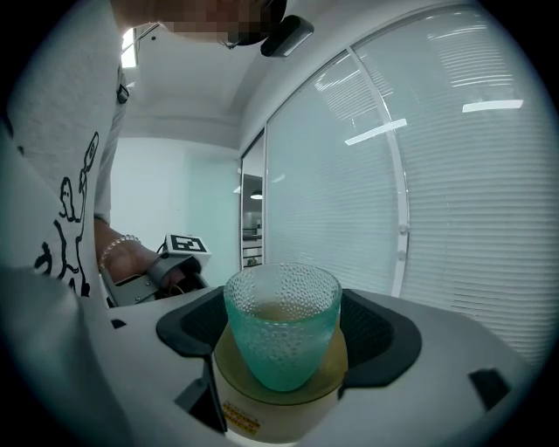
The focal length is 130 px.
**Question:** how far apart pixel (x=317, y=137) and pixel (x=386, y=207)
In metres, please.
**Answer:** 0.624 metres

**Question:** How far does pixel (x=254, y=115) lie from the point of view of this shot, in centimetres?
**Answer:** 166.4 centimetres

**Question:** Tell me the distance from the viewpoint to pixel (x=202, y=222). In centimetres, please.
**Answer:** 184.9 centimetres

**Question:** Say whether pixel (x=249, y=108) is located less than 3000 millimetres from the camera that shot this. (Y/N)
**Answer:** Y

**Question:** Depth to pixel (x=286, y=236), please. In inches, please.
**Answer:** 41.1 inches

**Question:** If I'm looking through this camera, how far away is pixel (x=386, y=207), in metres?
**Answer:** 0.471 metres

